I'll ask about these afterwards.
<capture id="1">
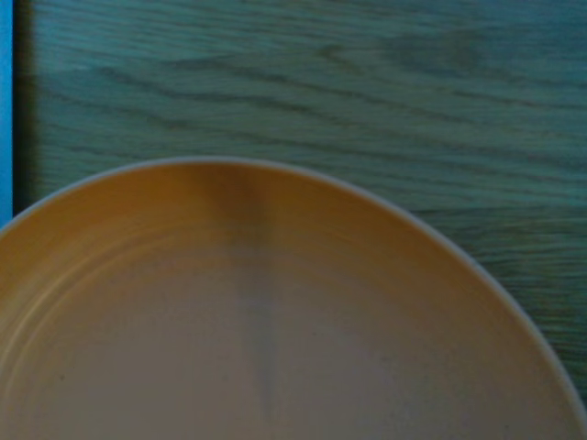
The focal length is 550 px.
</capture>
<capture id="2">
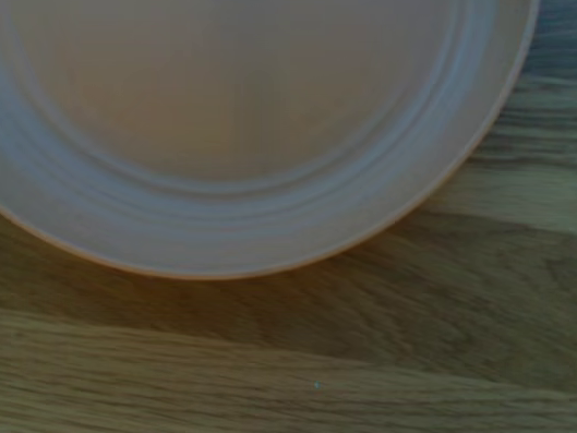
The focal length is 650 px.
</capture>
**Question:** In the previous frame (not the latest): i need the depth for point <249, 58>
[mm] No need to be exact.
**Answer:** 160 millimeters

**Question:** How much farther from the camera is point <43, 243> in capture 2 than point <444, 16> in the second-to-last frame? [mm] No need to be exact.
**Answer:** 115 millimeters

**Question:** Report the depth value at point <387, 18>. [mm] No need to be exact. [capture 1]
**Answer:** 151 millimeters

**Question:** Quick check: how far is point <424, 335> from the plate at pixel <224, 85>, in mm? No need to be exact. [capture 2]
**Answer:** 124 millimeters

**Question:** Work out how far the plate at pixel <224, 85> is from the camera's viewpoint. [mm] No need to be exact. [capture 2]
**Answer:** 256 millimeters

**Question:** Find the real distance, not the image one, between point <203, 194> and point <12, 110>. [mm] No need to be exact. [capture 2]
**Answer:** 79 millimeters

